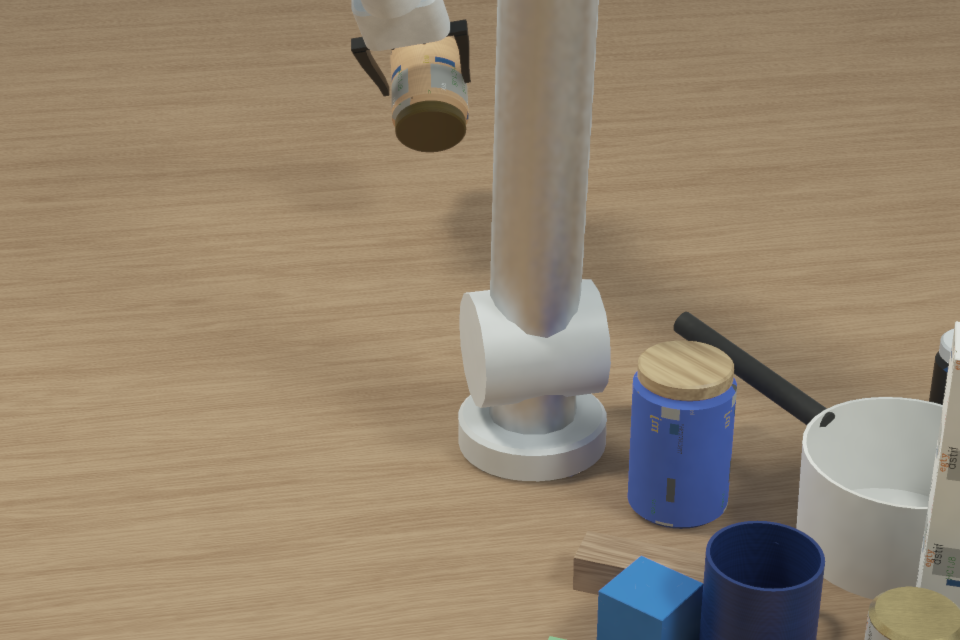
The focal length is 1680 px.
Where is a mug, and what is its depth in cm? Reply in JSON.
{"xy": [761, 567], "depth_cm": 129.5}
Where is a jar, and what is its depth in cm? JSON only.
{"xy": [681, 434], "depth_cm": 139.4}
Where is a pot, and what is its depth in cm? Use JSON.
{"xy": [860, 461], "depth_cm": 147.8}
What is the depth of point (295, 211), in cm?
202.6
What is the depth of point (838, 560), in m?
1.36
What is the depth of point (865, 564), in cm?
134.6
